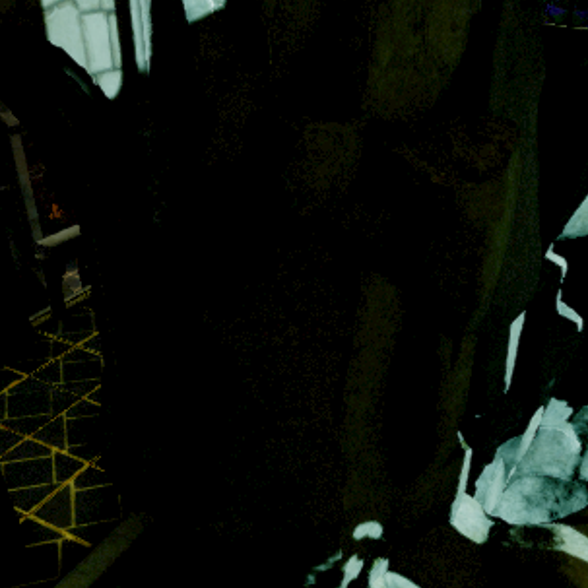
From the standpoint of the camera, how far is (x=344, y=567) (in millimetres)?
5996

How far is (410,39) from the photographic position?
616 centimetres

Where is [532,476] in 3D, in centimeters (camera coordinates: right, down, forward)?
(692, 529, 1687)

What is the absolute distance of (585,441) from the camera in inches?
646

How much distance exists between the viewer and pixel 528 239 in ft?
31.1

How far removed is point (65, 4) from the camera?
537 cm

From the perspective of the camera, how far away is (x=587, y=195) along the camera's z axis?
47.2 ft

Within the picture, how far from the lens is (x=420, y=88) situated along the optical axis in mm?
6467

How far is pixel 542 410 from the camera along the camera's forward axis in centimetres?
1542

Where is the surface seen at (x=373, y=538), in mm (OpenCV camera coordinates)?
(875, 2681, 6396)

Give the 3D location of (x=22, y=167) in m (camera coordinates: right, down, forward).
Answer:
(-7.54, -3.34, 18.87)

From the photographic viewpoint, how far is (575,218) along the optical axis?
14.6 m
